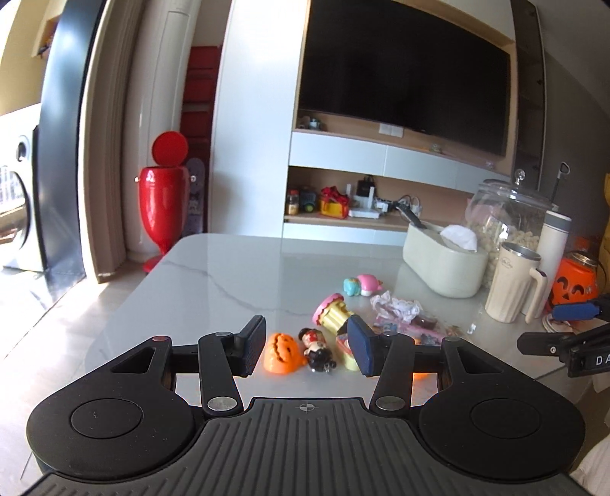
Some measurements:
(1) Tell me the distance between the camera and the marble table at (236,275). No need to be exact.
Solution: 21 inches
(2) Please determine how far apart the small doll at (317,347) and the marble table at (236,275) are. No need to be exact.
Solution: 11 inches
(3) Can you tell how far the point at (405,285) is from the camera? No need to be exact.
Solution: 22 inches
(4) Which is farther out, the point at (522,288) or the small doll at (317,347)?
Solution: the point at (522,288)
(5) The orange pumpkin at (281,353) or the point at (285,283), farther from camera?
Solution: the point at (285,283)
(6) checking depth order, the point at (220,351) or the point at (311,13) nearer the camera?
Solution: the point at (220,351)
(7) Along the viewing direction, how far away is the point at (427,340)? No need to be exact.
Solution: 14 inches
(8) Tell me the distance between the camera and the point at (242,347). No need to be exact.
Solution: 4 inches
